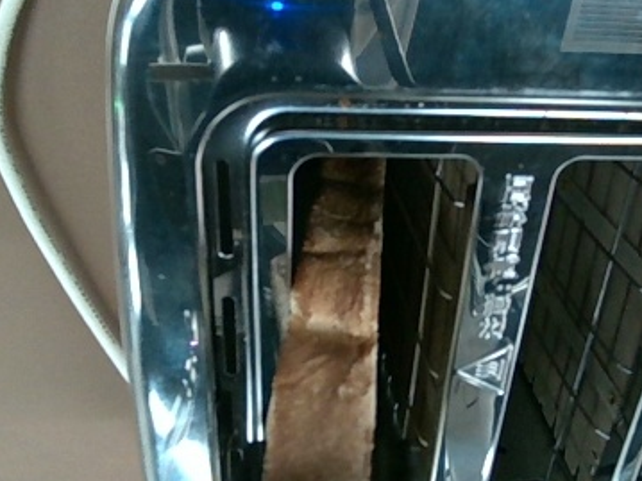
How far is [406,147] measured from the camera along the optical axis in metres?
0.125

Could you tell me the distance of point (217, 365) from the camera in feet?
0.480

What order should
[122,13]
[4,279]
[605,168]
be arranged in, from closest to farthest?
[122,13] → [605,168] → [4,279]

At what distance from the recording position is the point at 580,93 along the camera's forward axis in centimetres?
12.2

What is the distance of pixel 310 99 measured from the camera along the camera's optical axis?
0.119 m

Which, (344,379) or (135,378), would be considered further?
(135,378)

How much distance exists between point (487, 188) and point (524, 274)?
0.023 m

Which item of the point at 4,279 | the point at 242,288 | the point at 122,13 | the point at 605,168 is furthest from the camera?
the point at 4,279

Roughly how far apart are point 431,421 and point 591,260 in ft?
0.200

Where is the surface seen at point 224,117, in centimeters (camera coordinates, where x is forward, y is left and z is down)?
(12.0, 1.6, -2.1)

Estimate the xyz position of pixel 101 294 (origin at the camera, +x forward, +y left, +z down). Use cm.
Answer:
(35.1, 10.8, 2.6)

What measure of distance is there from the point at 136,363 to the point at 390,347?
3.09 inches

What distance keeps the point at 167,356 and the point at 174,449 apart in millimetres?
25

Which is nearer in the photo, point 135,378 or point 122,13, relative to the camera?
point 122,13

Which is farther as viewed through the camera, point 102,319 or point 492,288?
point 102,319

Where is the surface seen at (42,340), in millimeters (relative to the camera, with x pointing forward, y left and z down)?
(362, 140, 50)

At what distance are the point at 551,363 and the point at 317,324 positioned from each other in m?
0.101

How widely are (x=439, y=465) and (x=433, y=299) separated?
44 millimetres

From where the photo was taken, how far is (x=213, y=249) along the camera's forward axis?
133mm

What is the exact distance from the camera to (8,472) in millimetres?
408

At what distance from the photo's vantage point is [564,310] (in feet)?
0.648

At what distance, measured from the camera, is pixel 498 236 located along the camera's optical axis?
13.8 cm

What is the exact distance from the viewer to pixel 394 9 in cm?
11.2
